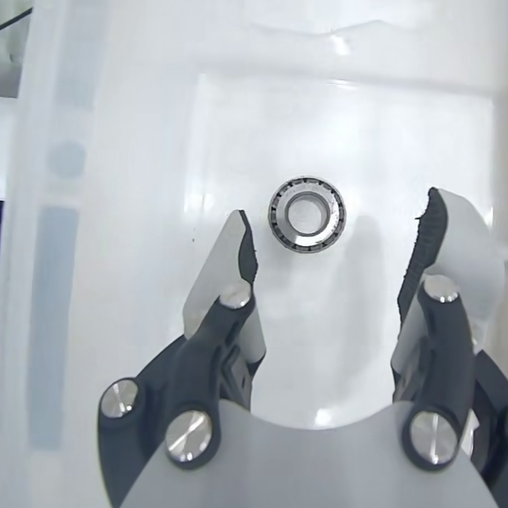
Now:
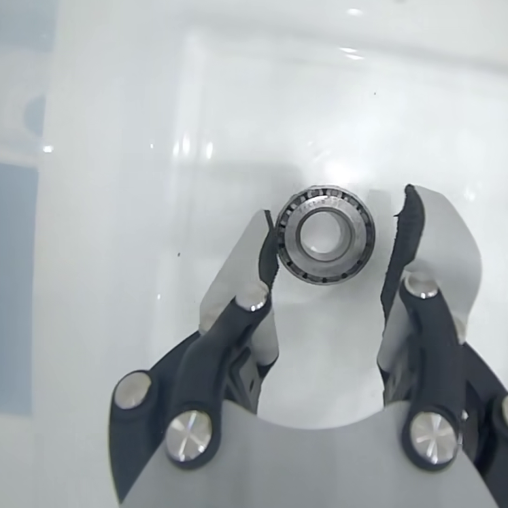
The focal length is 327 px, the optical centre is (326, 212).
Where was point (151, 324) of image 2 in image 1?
[172, 299]
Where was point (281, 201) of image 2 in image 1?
[272, 190]
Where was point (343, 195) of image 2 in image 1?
[320, 182]
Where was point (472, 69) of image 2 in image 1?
[412, 87]
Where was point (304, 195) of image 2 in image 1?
[289, 184]
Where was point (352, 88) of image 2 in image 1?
[323, 106]
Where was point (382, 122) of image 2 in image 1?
[347, 129]
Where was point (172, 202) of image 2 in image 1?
[189, 199]
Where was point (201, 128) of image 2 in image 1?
[211, 142]
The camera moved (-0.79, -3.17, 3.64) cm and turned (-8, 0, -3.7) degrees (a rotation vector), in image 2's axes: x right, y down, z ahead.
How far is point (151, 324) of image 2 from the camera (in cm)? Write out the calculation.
In image 1: (172, 299)
Lens distortion: small
Without the rotation = (172, 299) rotated by (8, 0, 3.7) degrees = (172, 242)
Parallax in y = 242 - 324 = -82 px
Pixels from centre = 242 - 212 = 30 px
Depth = (focal length * move down - pixels from centre * move ahead) / parallax = (327 * (-3.17) - 30 * 3.64) / (-82) = (-1036.59 - 109.2) / (-82) = -1145.79 / (-82) = 14.0 cm
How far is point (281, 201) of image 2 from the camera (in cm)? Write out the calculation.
In image 1: (272, 190)
Lens distortion: small
Without the rotation = (272, 190) rotated by (8, 0, 3.7) degrees = (274, 140)
Parallax in y = 140 - 201 = -61 px
Pixels from centre = 140 - 212 = -72 px
Depth = (focal length * move down - pixels from centre * move ahead) / parallax = (327 * (-3.17) - (-72) * 3.64) / (-61) = (-1036.59 - (-262.08)) / (-61) = -774.51 / (-61) = 12.7 cm
